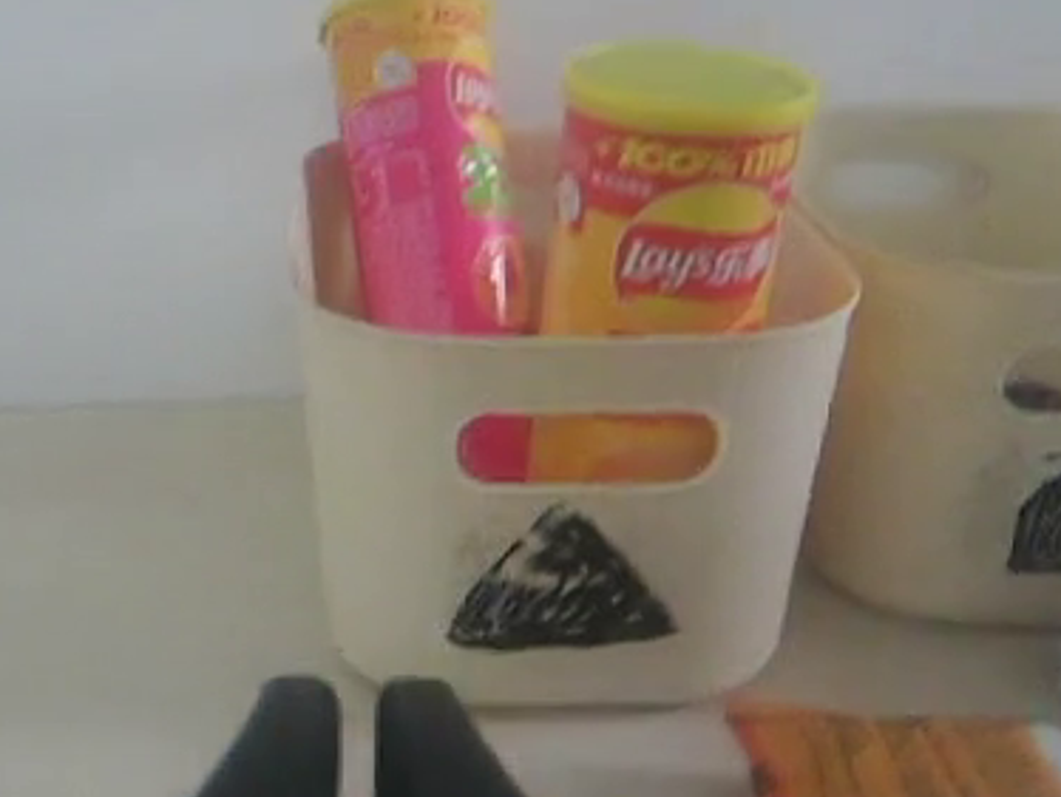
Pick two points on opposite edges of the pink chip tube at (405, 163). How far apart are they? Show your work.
Real size ~ 6.1 cm
Edge pixels: (352, 171), (503, 149)
Size in the image = sqrt((503 - 352)**2 + (171 - 149)**2) = 153 px
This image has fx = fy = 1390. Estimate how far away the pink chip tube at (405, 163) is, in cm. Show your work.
Depth = focal length * real size / size in the image = 1390 * 6.1 / 153 = 55.4 cm
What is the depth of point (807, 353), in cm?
40.6
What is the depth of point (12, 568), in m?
0.569
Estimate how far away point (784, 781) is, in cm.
39.9
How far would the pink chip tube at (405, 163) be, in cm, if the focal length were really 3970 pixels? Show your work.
Depth = focal length * real size / size in the image = 3970 * 6.1 / 153 = 158.3 cm
